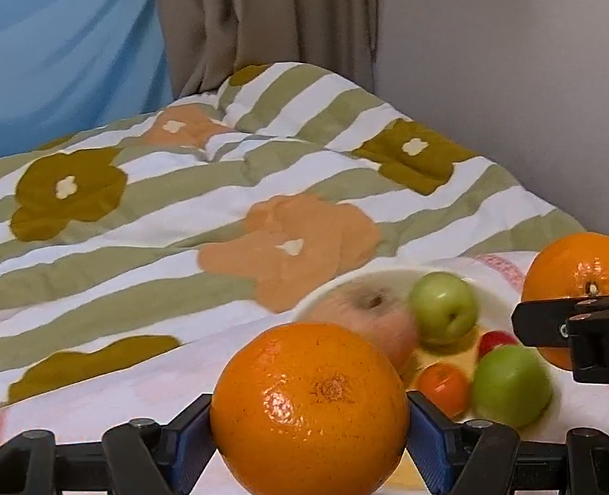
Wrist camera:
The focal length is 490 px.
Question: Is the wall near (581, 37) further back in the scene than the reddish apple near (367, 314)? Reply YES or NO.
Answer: YES

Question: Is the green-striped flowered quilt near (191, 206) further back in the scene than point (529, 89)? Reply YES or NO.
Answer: NO

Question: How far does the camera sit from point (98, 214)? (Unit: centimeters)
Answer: 80.9 cm

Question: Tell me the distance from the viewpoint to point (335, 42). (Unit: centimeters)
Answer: 142.8 cm

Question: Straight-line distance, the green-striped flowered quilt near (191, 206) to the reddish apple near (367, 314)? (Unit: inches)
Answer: 22.6 in

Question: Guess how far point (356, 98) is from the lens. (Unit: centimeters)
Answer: 109.0 cm

